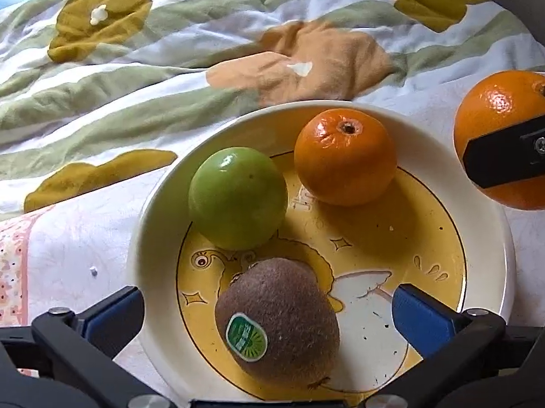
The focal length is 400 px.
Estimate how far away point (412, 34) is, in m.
0.625
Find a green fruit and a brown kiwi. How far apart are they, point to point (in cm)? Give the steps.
Green fruit: at (238, 198), depth ~ 19.9 cm
Brown kiwi: at (278, 322), depth ~ 16.0 cm
Gap in the image plane ~ 5.4 cm
Depth gap = 19.9 - 16.0 = 3.9 cm
Straight-line distance = sqrt(gap in the image plane**2 + depth gap**2) = sqrt(5.4**2 + 3.9**2) = 6.7 cm
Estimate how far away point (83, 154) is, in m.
0.569
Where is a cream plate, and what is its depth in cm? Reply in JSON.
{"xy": [487, 213], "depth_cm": 19.4}
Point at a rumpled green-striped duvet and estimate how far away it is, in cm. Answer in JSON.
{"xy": [145, 63], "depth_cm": 68.3}
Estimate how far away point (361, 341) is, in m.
0.190
